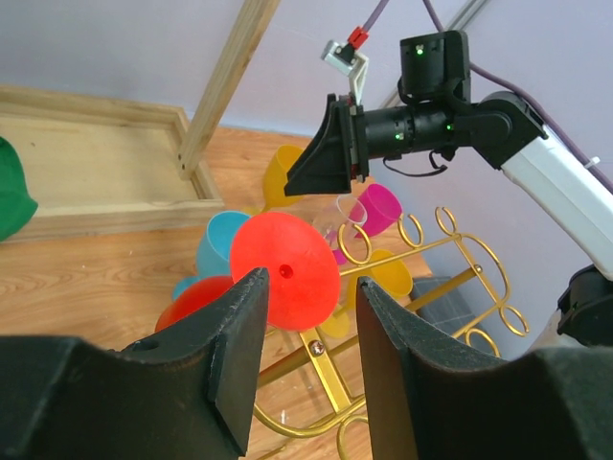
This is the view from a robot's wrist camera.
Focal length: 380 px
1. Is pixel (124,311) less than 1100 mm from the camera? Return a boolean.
True
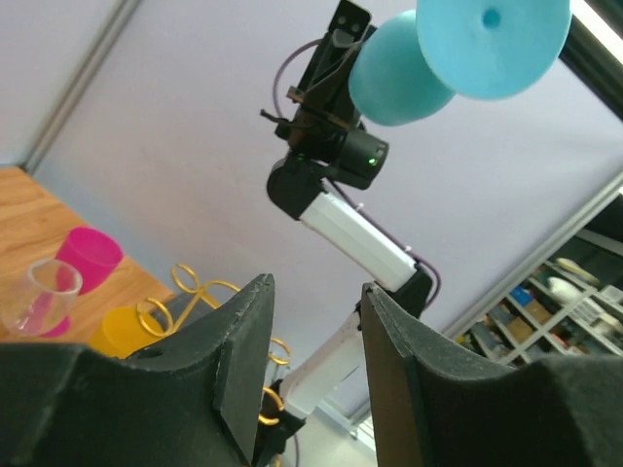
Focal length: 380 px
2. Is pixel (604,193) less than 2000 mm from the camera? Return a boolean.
True
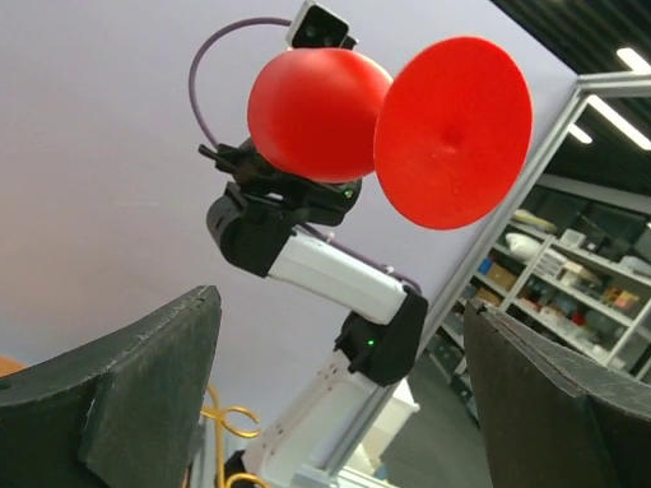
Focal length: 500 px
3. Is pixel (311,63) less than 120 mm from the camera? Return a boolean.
False
